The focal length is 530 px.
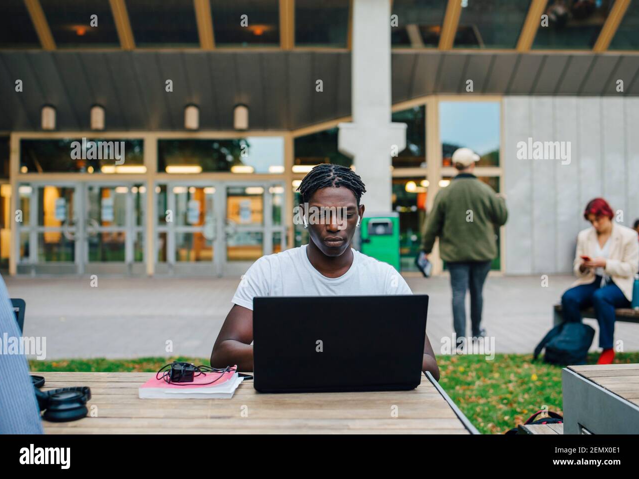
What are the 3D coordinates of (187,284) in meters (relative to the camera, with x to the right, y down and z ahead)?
(-2.76, 0.93, 11.12)

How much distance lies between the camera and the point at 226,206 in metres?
12.8

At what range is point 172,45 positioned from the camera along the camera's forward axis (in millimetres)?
11026

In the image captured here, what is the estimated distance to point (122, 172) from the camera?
12723 millimetres

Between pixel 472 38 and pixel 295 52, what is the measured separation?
368cm

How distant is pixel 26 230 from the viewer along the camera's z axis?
12765 mm

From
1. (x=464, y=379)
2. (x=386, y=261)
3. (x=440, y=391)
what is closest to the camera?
(x=440, y=391)

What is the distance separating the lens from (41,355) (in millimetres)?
5096

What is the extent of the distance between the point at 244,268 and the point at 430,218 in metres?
7.98

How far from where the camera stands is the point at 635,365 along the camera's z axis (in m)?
2.11

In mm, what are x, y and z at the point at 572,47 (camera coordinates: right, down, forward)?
(5373, -4082, 11323)

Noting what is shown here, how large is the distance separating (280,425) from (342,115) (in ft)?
37.2

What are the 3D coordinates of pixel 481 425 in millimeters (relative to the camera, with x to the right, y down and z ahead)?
(1026, 1177, 3380)

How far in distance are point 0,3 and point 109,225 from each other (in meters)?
5.05

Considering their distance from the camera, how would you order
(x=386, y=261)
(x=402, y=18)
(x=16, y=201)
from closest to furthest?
(x=386, y=261)
(x=402, y=18)
(x=16, y=201)

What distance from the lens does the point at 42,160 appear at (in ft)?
41.8

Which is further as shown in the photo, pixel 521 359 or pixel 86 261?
pixel 86 261

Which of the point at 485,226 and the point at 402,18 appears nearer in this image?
the point at 485,226

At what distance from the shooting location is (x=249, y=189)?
42.3 ft

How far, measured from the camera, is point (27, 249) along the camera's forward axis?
1277 centimetres

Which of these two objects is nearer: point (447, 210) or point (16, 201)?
point (447, 210)

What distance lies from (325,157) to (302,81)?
1.87 meters
